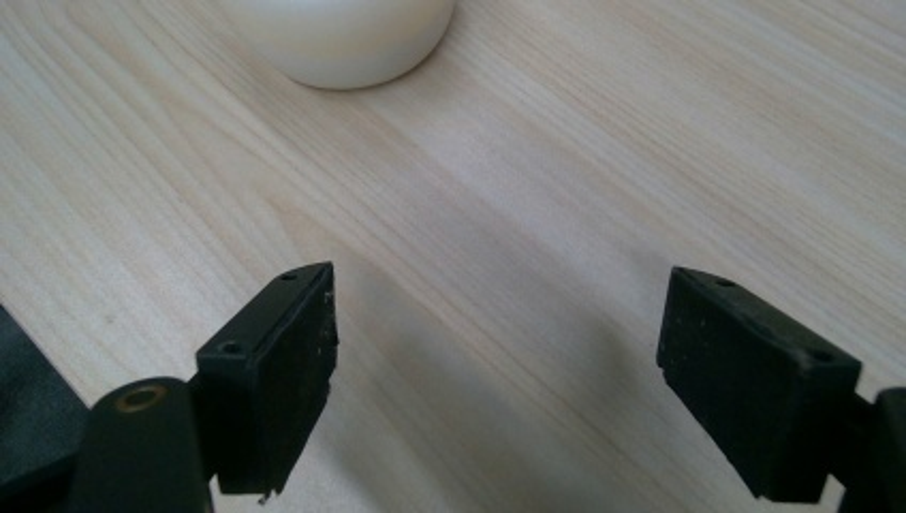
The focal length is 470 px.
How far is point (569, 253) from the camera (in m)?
0.12
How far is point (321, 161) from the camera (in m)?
0.13
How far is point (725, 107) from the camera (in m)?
0.13
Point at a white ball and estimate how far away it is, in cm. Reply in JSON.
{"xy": [340, 43], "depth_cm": 11.3}
